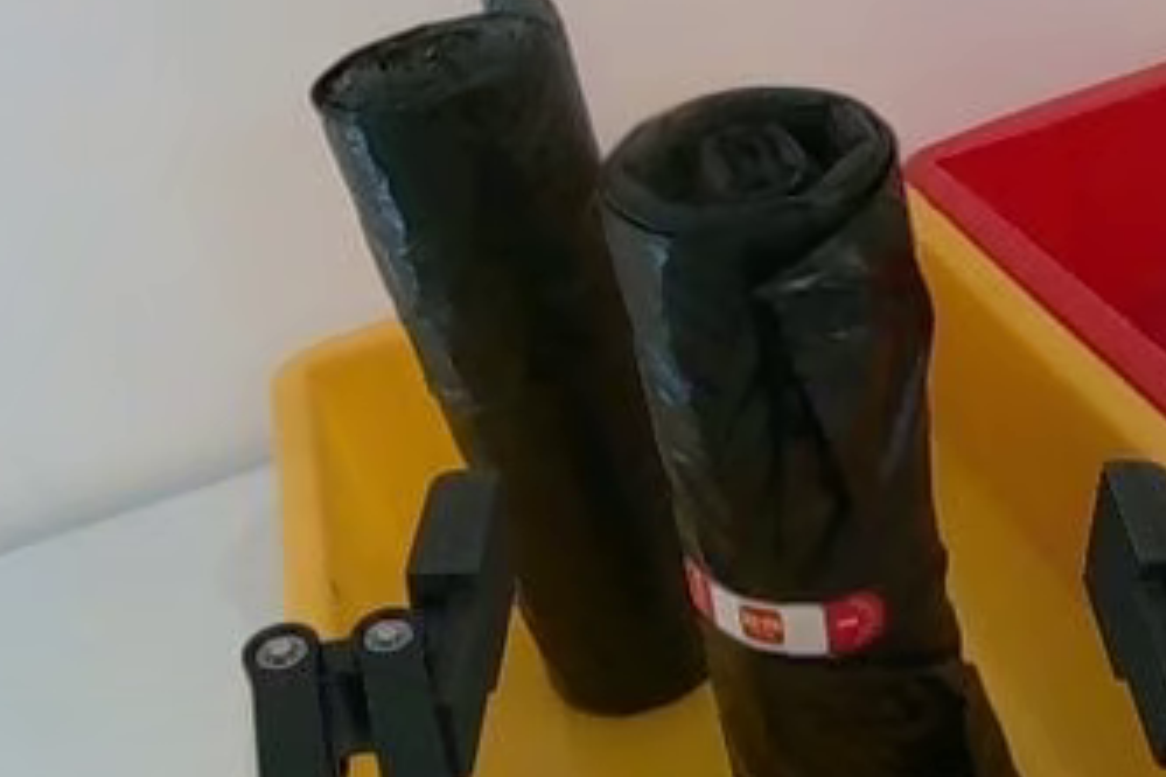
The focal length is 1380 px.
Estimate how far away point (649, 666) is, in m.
0.34
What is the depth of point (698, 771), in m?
0.33
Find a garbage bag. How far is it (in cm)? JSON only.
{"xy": [456, 124], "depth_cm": 26.2}
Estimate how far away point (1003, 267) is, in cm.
37.4
